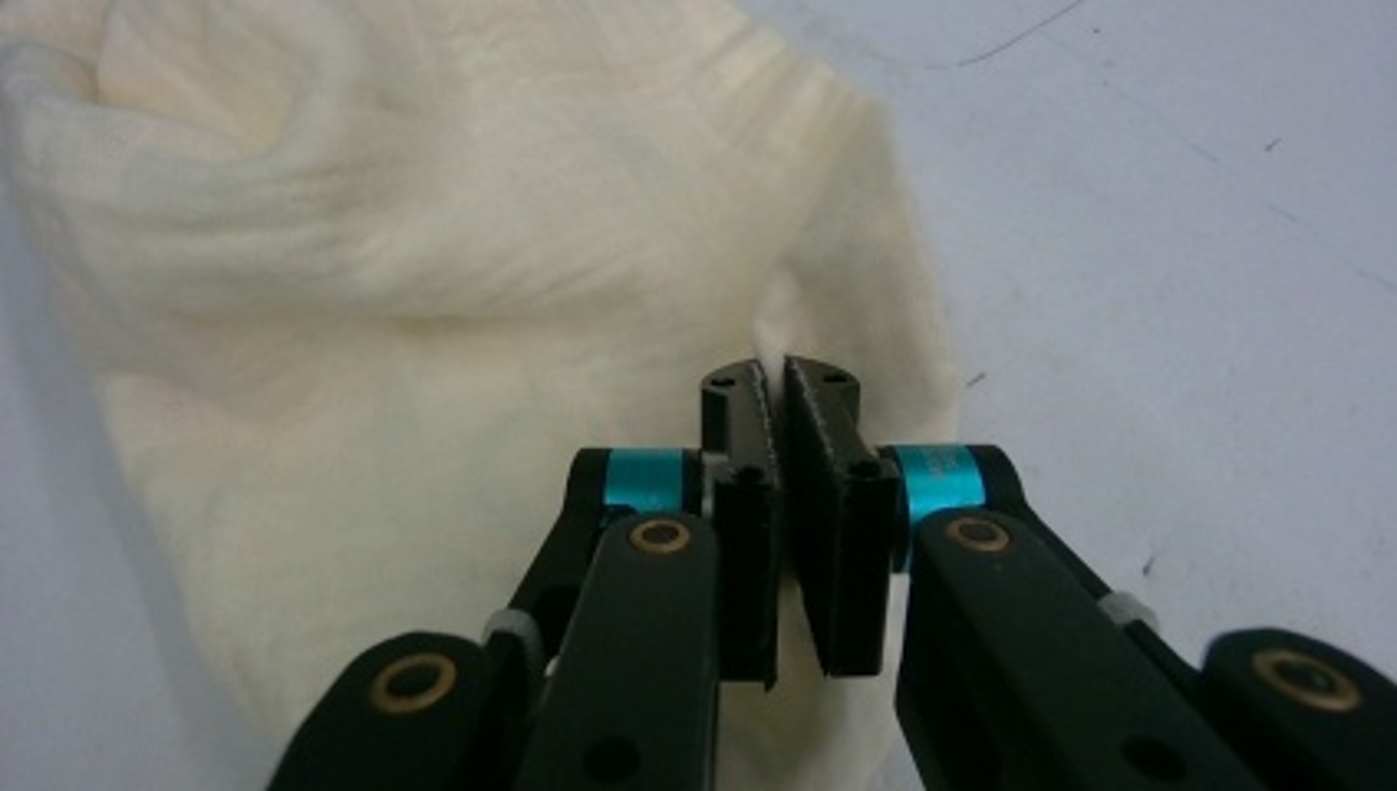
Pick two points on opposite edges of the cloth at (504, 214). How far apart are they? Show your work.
Physical size ≈ 15.7 cm
Edges: (98, 391), (830, 73)
Size in the image = √((830 − 98)² + (391 − 73)²) = 798 px
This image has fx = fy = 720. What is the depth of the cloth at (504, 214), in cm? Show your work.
Depth = focal length × physical size / size in the image = 720 × 15.7 / 798 = 14.2 cm
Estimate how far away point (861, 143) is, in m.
0.15
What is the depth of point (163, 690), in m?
0.12
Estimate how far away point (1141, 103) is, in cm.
15.7
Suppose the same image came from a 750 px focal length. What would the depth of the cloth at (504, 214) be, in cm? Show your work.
Depth = focal length × physical size / size in the image = 750 × 15.7 / 798 = 14.8 cm
